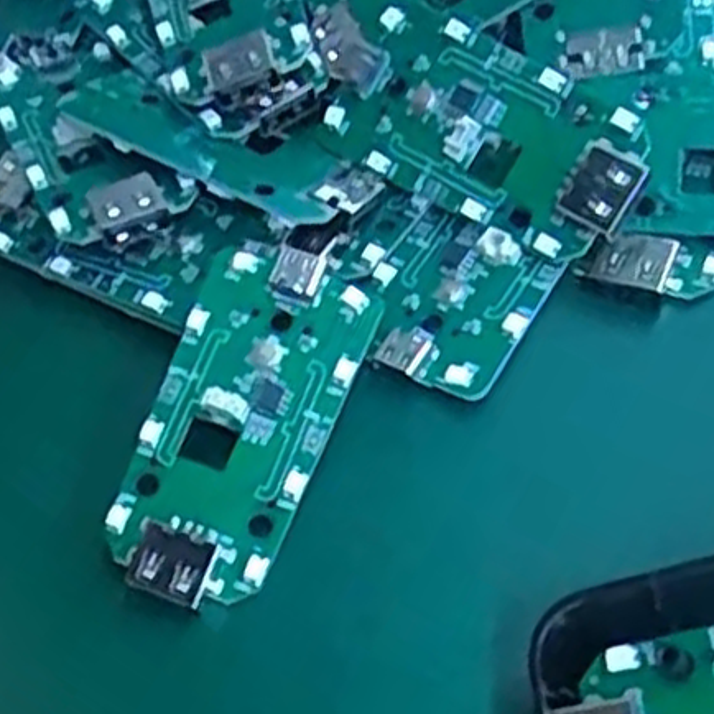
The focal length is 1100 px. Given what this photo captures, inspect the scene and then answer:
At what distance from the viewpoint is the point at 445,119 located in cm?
20.9

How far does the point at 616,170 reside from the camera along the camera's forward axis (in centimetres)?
19.4

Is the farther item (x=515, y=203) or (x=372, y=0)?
(x=372, y=0)

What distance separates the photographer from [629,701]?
144mm

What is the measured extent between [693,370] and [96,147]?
12.4cm

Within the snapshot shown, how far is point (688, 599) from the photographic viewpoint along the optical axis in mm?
145

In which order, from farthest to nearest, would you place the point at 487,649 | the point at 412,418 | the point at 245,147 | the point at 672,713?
the point at 245,147, the point at 412,418, the point at 487,649, the point at 672,713

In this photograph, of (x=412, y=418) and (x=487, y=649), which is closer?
(x=487, y=649)

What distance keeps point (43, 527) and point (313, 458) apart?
0.049 meters

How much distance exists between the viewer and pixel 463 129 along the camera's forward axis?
20.4 centimetres

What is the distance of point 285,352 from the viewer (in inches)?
7.66

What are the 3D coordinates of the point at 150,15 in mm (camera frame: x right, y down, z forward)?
(-43, -71, 236)

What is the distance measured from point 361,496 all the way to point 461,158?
0.067 metres

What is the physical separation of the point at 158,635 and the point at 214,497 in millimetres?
25

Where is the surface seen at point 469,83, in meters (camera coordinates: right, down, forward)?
(0.021, -0.051, 0.210)

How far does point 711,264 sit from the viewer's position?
195mm

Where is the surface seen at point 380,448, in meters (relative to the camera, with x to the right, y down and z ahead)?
(0.004, 0.016, 0.192)

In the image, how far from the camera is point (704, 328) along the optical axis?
0.200m

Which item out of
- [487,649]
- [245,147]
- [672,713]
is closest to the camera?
[672,713]

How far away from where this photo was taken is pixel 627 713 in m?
0.142

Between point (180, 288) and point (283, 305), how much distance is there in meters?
0.022

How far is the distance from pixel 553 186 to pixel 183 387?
75mm

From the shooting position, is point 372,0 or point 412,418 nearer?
point 412,418
